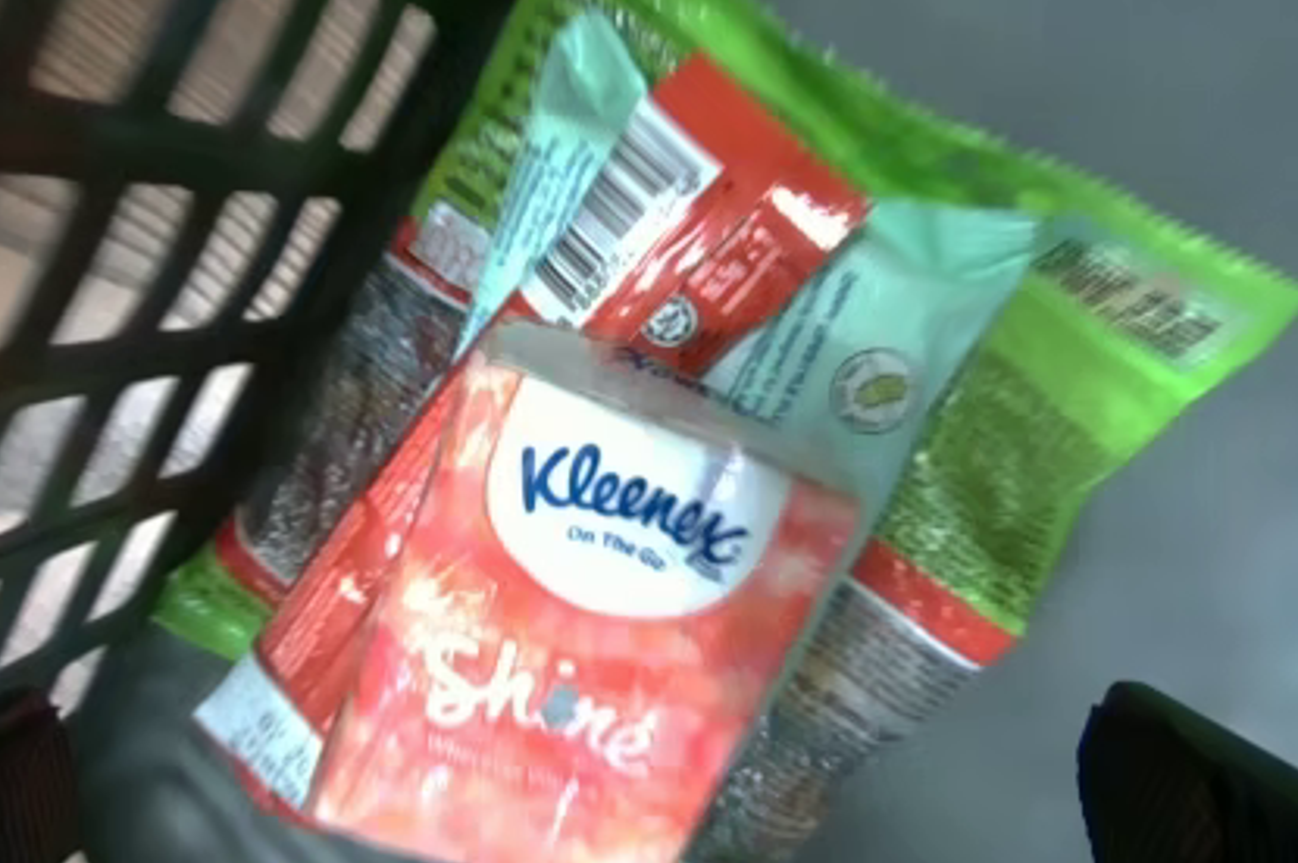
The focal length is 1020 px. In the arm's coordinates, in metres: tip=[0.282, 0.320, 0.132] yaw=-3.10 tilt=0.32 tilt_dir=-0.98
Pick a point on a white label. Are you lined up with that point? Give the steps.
White label: at (630, 508)
Going straight down, the gripper lands at: (621, 598)
Gap right in the image ≈ 0.001 m
Gap up in the image ≈ 0.012 m
Image right, in the arm's axes = (cos(yaw), sin(yaw)) = (cos(-3.10), sin(-3.10)) = (-0.999, -0.042)
Image up, in the arm's axes = (-sin(yaw), cos(yaw)) = (0.042, -0.999)
Move = gap right × image right + gap up × image up = 0.001 × (-0.999, -0.042) + 0.012 × (0.042, -0.999) = (0.000, -0.012) m
Goal = tip + move = (0.282, 0.320) + (0.000, -0.012) = (0.282, 0.308) m
Length of the move = √(0.000² + (-0.012)²) = 0.012 m
Lined up (within 0.02 m)? 0.012 < 0.02, so yes
